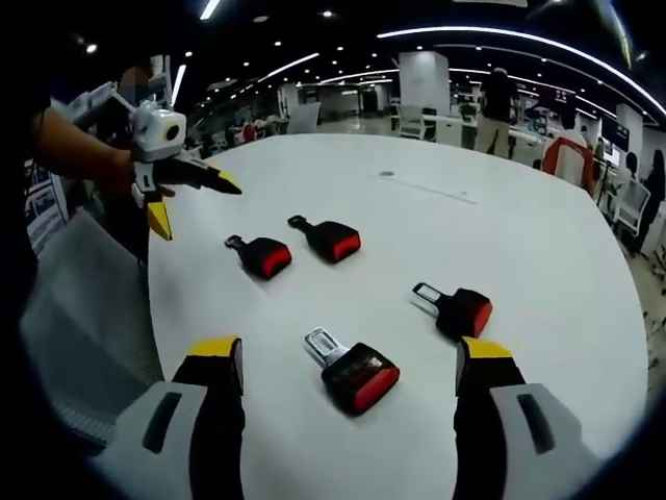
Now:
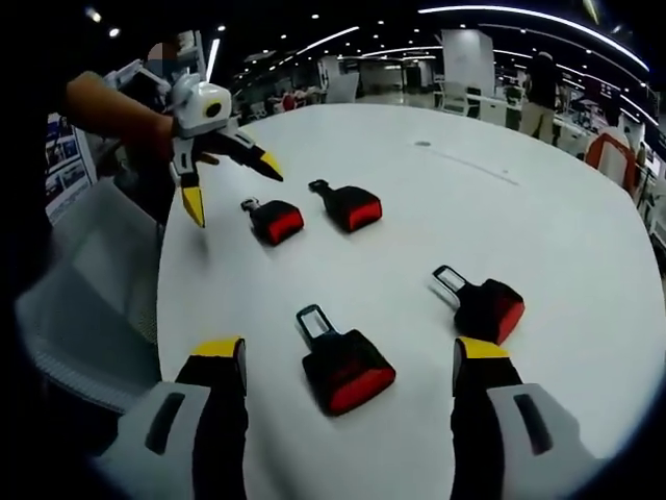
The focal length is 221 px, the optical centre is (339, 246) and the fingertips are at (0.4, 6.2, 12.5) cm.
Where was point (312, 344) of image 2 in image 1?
[325, 360]
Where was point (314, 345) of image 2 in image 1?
[327, 361]
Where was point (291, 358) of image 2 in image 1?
[307, 376]
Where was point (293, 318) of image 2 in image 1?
[302, 341]
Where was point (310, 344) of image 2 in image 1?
[323, 361]
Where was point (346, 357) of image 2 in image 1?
[357, 365]
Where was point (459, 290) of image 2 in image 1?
[436, 301]
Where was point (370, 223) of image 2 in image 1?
[352, 253]
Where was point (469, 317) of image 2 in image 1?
[448, 321]
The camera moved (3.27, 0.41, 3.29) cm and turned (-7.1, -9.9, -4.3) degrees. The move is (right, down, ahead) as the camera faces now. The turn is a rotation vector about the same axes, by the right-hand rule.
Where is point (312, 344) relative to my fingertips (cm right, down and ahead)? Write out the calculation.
Same point in image 1: (325, 360)
Lens distortion: small
With the camera's turn undone = (325, 360) rotated by (7.1, 9.9, 4.3) degrees = (356, 327)
Shift in x = 356 - 312 = 44 px
Pixels from centre = 356 - 339 = 17 px
Depth = (focal length · move right - pixels from centre · move ahead) / shift = (221 · 3.27 - 17 · 3.29) / 44 = (722.67 - 55.93) / 44 = 666.74 / 44 = 15.2 cm
Right of the camera ≈ -2.0 cm
Down from the camera ≈ 7.3 cm
From the fingertips = (right, down, depth) - fingertips = (-2.0, 7.3, 15.2) - (0.4, 6.2, 12.5) = (-2.4, 1.1, 2.7) cm
If I closed now, would that point be between the fingertips? no
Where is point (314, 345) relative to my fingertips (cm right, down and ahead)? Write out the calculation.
Same point in image 1: (327, 361)
Lens distortion: small
With the camera's turn undone = (327, 361) rotated by (7.1, 9.9, 4.3) degrees = (358, 329)
Shift in x = 358 - 314 = 44 px
Pixels from centre = 358 - 339 = 19 px
Depth = (focal length · move right - pixels from centre · move ahead) / shift = (221 · 3.27 - 19 · 3.29) / 44 = (722.67 - 62.51) / 44 = 660.16 / 44 = 15.0 cm
Right of the camera ≈ -1.8 cm
Down from the camera ≈ 7.3 cm
From the fingertips = (right, down, depth) - fingertips = (-1.8, 7.3, 15.0) - (0.4, 6.2, 12.5) = (-2.2, 1.1, 2.5) cm
If I closed now, would that point be between the fingertips? no
